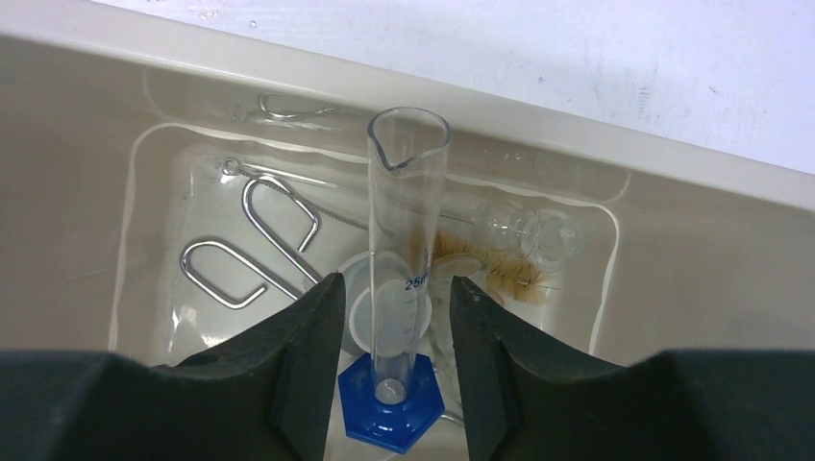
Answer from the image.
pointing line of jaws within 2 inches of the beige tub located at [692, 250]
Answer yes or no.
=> No.
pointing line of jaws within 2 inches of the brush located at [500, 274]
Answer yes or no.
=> No.
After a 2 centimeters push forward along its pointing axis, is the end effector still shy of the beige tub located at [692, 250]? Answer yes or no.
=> Yes.
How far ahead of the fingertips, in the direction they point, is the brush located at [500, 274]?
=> 6.4 centimeters.
